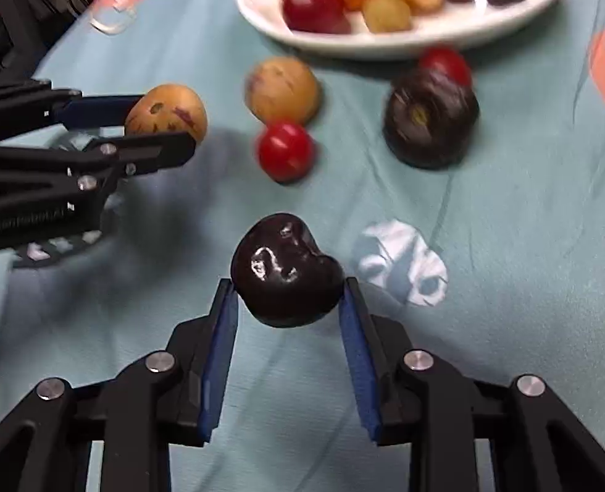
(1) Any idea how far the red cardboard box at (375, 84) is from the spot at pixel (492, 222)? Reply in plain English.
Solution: I don't see any red cardboard box in this image.
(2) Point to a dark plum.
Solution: (287, 279)
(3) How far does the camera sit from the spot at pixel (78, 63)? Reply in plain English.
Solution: It's about 321 millimeters away.
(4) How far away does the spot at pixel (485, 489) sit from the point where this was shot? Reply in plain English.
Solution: That's 108 millimeters.
